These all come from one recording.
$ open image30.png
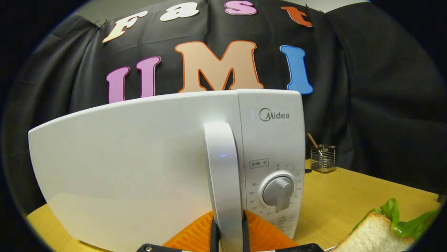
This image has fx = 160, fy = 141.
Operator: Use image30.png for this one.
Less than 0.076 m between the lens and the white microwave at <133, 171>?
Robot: no
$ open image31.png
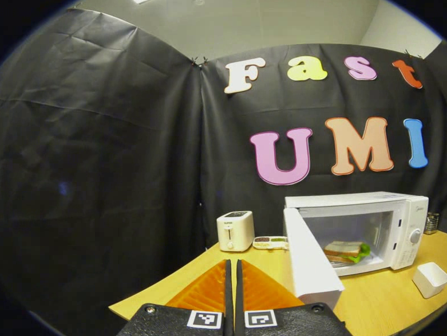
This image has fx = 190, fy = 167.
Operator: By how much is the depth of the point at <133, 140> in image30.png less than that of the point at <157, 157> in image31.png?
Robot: 0.600 m
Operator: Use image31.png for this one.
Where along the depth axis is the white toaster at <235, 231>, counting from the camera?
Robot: 0.671 m
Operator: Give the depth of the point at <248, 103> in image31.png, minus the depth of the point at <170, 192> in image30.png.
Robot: 0.841 m
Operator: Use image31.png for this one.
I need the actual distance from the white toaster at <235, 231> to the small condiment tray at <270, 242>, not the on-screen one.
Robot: 0.192 m
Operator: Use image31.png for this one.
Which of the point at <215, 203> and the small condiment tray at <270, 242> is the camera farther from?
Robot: the point at <215, 203>
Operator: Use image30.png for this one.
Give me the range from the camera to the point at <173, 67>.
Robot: 0.573 m
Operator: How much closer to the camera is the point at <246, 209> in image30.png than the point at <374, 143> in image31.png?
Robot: 0.509 m
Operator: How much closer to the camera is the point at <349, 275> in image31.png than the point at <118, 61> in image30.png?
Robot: 0.258 m
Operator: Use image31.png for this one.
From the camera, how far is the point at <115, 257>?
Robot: 0.444 m
